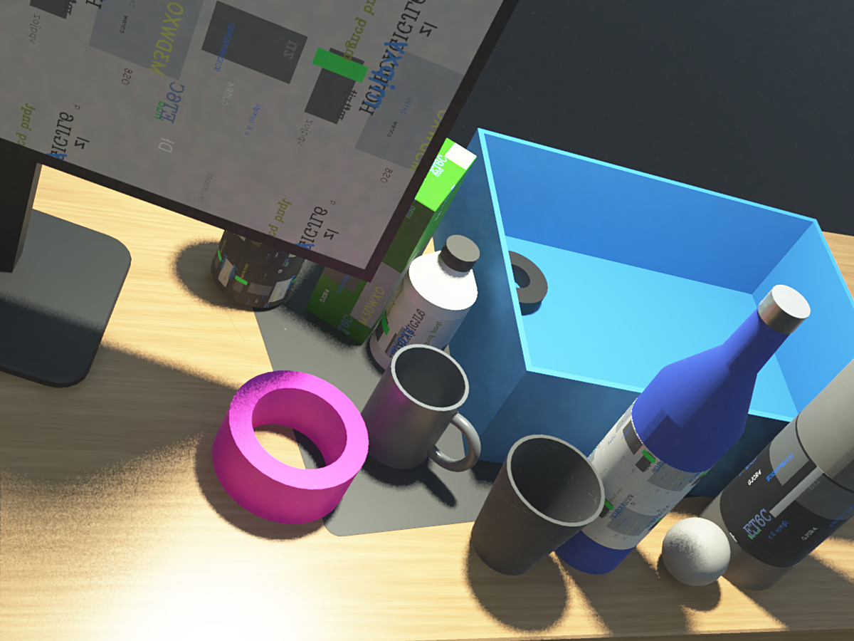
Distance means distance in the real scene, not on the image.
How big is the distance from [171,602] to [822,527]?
0.524 meters

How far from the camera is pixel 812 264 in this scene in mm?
1256

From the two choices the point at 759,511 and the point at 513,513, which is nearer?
the point at 513,513

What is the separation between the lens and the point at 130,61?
0.785 metres

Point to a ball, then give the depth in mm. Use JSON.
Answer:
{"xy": [696, 551], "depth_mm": 980}

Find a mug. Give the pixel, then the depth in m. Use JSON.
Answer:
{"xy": [413, 421], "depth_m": 0.934}

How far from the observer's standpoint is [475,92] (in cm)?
295.5

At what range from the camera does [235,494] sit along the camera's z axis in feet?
2.917

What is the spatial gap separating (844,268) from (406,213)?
81.2 cm

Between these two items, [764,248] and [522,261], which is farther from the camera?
[764,248]

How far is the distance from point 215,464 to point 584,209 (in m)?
0.504

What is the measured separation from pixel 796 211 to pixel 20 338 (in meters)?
2.652

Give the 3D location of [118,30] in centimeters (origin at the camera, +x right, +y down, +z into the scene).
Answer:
(-19.9, -18.7, 76.9)

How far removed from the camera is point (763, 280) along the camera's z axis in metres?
1.329

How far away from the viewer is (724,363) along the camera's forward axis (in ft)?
2.764

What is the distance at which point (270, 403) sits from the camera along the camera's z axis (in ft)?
3.054

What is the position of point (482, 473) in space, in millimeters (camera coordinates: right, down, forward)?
(47, 130, 1009)

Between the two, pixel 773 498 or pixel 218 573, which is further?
pixel 773 498

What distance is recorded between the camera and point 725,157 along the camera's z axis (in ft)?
10.622
